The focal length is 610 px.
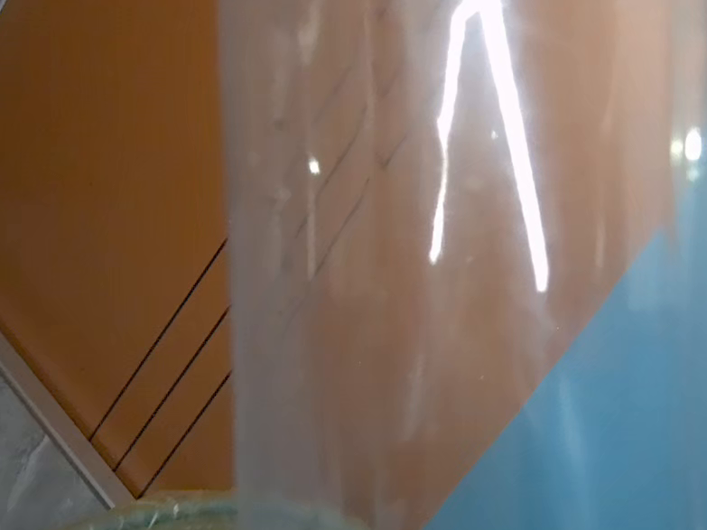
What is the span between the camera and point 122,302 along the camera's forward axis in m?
0.624

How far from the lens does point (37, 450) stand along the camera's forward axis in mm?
585

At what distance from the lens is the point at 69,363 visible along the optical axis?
0.657 m

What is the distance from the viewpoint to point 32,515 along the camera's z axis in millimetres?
535

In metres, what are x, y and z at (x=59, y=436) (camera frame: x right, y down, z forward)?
(-0.248, 0.142, 0.610)

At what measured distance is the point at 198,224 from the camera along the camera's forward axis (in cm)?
58.0

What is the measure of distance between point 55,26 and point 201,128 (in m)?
0.185

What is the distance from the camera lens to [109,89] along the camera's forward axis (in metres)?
0.619

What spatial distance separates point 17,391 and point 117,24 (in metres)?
0.317

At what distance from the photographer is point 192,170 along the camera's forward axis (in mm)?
580

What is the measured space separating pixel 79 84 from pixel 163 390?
274mm

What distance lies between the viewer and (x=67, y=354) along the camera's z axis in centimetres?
65.9

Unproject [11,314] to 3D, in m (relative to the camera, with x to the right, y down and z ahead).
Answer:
(-0.321, 0.046, 0.691)

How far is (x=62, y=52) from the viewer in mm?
644

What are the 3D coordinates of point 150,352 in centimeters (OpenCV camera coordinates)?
(-17.5, 7.5, 61.2)
